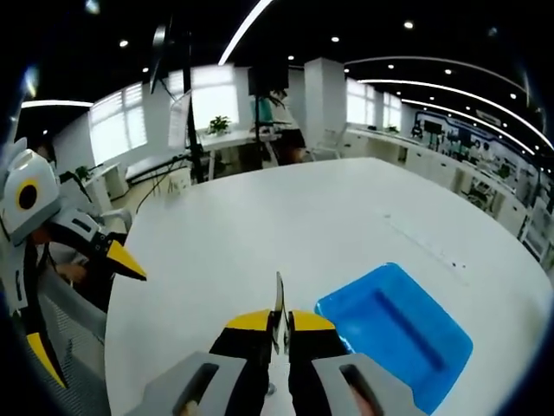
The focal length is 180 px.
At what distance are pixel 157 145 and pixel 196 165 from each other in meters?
3.681

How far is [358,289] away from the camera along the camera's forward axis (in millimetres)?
185

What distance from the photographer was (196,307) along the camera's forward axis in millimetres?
209

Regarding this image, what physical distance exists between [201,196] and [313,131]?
3.813 meters

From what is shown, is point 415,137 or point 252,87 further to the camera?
point 415,137

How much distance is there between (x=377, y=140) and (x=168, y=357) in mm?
3463

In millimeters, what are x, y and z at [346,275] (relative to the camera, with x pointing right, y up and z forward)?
(100, -81, 252)

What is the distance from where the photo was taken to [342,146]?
10.172 feet

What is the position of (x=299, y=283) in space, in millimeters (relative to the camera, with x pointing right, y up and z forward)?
(28, -88, 245)

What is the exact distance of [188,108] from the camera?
1.680 feet

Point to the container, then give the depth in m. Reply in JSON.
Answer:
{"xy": [394, 333], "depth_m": 0.159}

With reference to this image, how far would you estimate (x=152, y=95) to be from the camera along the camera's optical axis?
2.627 meters

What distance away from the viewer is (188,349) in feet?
0.509

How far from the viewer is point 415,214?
392mm

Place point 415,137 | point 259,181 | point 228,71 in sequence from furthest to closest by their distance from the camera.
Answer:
1. point 415,137
2. point 228,71
3. point 259,181

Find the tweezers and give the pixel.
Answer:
[279,303]

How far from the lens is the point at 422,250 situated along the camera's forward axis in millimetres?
279

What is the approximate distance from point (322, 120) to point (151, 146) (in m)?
3.819

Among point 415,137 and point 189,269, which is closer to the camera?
point 189,269
